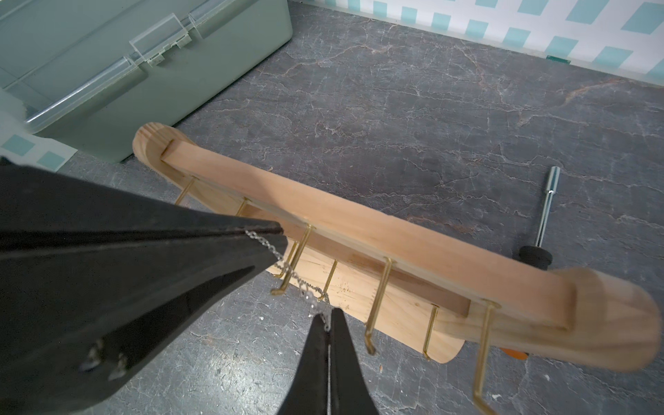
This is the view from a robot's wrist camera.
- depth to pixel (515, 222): 26.1 cm
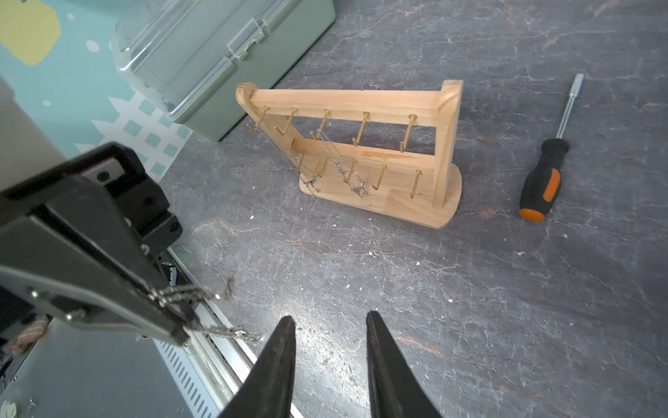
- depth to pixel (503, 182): 30.5 cm
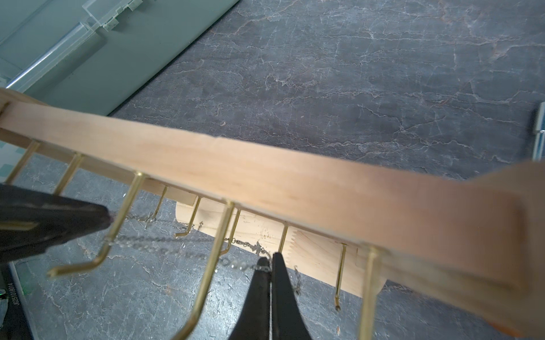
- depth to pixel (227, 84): 31.8 cm
